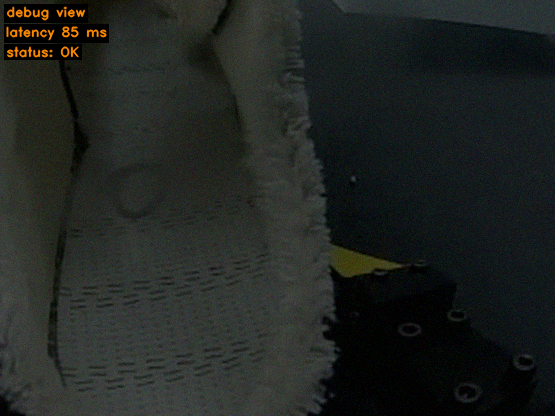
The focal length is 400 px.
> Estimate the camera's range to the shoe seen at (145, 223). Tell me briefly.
12.2 centimeters.
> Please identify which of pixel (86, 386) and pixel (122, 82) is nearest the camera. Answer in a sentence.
Pixel (86, 386) is closer.
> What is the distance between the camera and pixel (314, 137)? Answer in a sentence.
Its depth is about 18.0 centimeters.
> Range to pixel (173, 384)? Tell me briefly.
Roughly 9.4 centimeters.
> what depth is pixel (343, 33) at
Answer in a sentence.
The camera is 25.7 centimeters from pixel (343, 33).
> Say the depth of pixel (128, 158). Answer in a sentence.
I'd estimate 13.4 centimeters.
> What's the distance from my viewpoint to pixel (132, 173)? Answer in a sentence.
It's 13.1 centimeters away.
